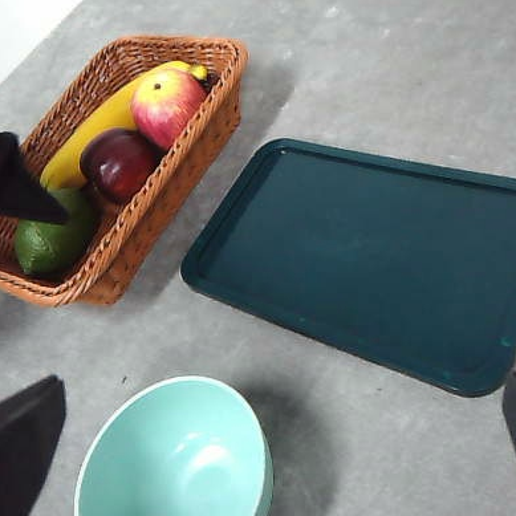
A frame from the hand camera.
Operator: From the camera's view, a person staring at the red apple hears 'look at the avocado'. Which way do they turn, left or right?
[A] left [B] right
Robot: A
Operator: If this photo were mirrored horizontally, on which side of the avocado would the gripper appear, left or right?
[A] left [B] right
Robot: A
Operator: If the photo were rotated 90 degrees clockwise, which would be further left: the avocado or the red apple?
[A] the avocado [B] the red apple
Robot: A
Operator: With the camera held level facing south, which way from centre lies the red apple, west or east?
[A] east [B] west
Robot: A
